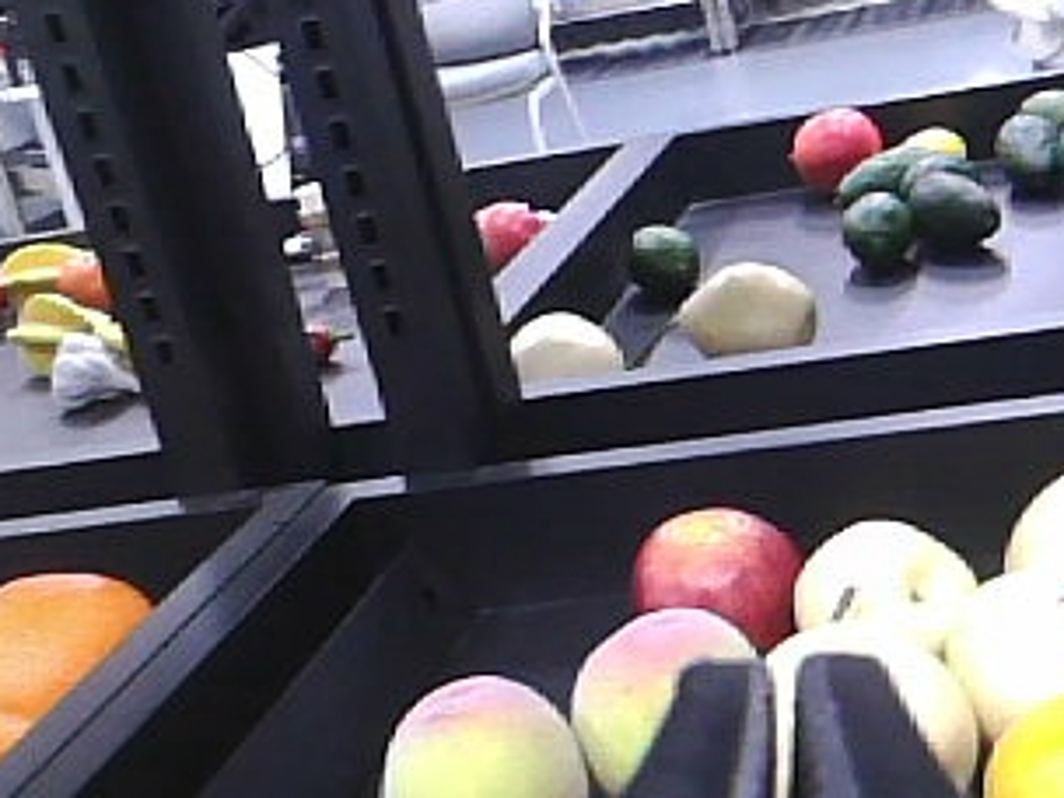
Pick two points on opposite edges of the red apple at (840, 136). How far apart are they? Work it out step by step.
Actual size ≈ 7.9 cm
Endpoints: (799, 171), (866, 115)
Size in pixels = √((866 − 799)² + (171 − 115)²) = 87 px
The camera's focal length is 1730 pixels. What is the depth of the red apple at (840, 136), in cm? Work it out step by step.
Distance = focal length × actual size ÷ size in pixels = 1730 × 7.9 ÷ 87 = 157.1 cm
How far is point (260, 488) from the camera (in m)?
0.948
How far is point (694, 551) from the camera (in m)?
0.745
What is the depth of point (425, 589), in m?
0.881
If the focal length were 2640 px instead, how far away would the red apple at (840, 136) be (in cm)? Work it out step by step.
Distance = focal length × actual size ÷ size in pixels = 2640 × 7.9 ÷ 87 = 239.7 cm
